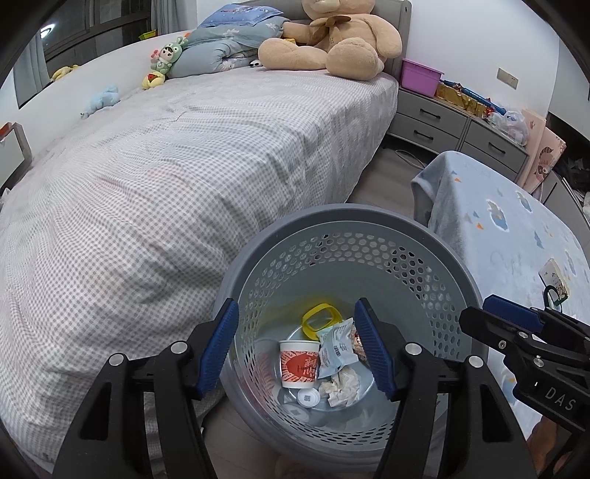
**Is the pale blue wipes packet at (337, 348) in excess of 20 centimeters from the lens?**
yes

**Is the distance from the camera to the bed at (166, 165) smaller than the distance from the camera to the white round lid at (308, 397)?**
yes

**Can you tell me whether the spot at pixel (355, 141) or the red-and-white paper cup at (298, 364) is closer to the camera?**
the red-and-white paper cup at (298, 364)

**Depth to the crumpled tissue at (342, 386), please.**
32.1 centimeters

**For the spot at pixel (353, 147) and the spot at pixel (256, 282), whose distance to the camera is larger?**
the spot at pixel (353, 147)

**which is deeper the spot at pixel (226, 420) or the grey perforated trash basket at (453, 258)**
the spot at pixel (226, 420)

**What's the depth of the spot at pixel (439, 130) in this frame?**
100.2 centimeters

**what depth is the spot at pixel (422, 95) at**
91.7 centimeters

